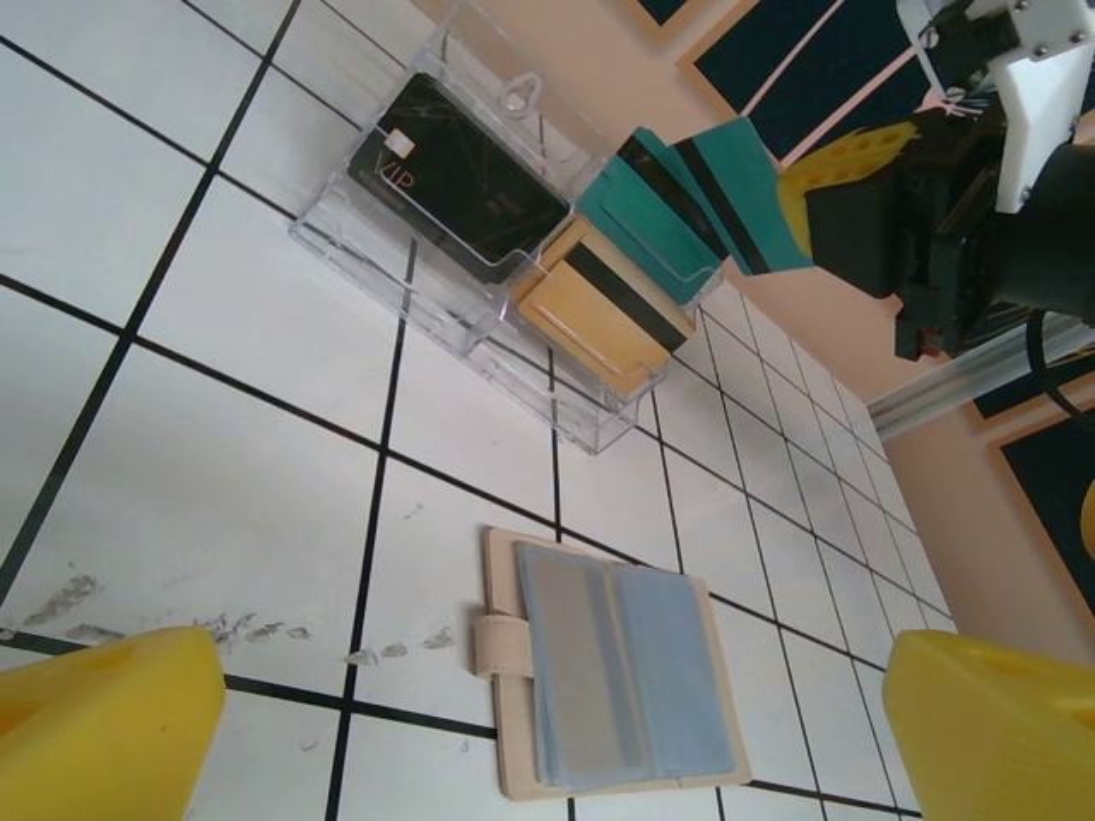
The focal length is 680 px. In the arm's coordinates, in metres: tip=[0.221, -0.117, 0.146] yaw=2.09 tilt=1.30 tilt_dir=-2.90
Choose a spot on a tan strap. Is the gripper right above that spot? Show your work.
Tan strap: pixel (503, 640)
Spot straight below the gripper: (165, 814)
Offset right in the picture ≈ 0.097 m
Offset up in the picture ≈ 0.070 m
Picture right, in the arm's axes = (cos(yaw), sin(yaw)) = (cos(2.09), sin(2.09)) = (-0.496, 0.868)
Picture up, in the arm's axes = (-sin(yaw), cos(yaw)) = (-0.868, -0.496)
Move = offset right × picture right + offset up × picture up = 0.097 × (-0.496, 0.868) + 0.070 × (-0.868, -0.496) = (-0.109, 0.049) m
Target = tip + move = (0.221, -0.117) + (-0.109, 0.049) = (0.112, -0.068) m
Distance to move = √((-0.109)² + 0.049²) = 0.120 m
Lined up (within 0.02 m)? 0.120 ≥ 0.02, so no
